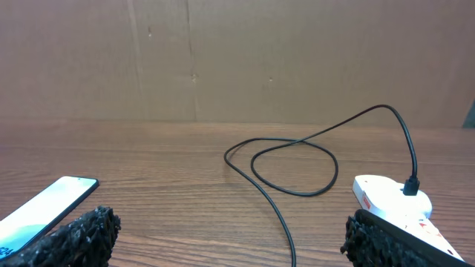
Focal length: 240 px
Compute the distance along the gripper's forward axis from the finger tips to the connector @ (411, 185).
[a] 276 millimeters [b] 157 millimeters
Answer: b
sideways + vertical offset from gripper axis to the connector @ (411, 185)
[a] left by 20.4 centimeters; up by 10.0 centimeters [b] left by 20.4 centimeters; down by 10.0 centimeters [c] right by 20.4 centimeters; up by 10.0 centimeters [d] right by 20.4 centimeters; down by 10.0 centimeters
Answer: d
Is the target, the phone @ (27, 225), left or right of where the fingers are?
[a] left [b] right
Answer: a
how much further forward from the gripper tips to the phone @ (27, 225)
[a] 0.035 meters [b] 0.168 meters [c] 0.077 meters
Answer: b
